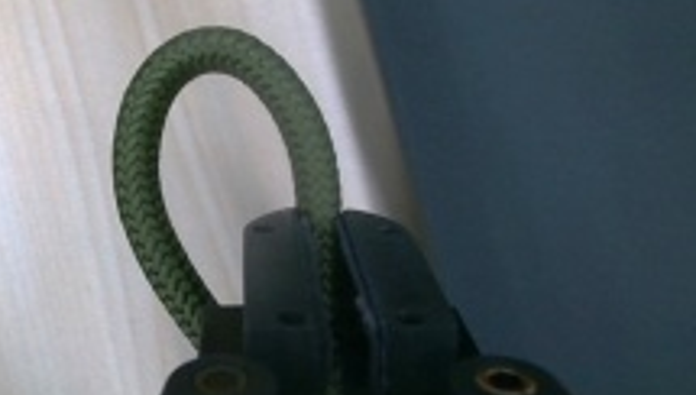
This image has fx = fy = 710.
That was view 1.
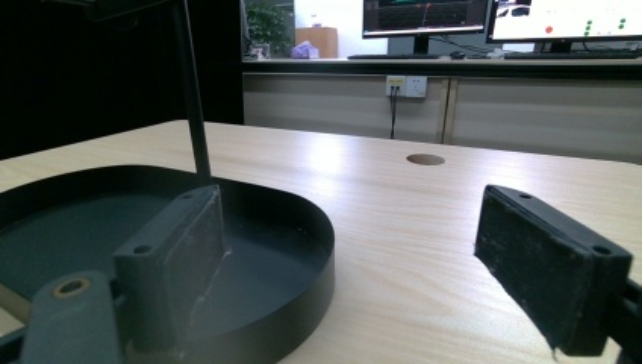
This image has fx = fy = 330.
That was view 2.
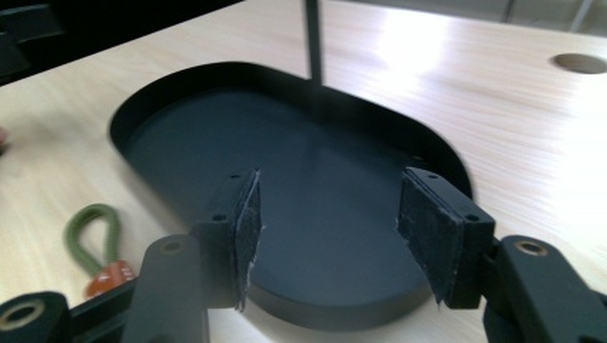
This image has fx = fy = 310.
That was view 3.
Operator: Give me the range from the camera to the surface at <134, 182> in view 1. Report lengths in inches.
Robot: About 4 inches.
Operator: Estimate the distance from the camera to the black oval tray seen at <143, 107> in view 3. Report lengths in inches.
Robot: The black oval tray seen at <143, 107> in view 3 sits about 12 inches away.
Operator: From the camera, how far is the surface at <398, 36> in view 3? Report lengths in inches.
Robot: About 16 inches from the camera.
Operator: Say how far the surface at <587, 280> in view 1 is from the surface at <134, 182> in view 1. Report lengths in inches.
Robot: Close to 4 inches.
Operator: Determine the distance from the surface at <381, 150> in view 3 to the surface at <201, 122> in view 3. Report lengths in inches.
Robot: It comes to 7 inches.
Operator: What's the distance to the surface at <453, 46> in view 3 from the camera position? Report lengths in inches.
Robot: Maybe 15 inches.
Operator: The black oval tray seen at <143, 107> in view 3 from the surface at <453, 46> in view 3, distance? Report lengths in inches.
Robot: Approximately 14 inches.
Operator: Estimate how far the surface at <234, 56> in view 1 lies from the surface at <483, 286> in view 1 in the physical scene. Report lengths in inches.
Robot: ~4 inches
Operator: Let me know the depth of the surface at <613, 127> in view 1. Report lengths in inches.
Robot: 7 inches.
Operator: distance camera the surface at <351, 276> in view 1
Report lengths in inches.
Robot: 4 inches.
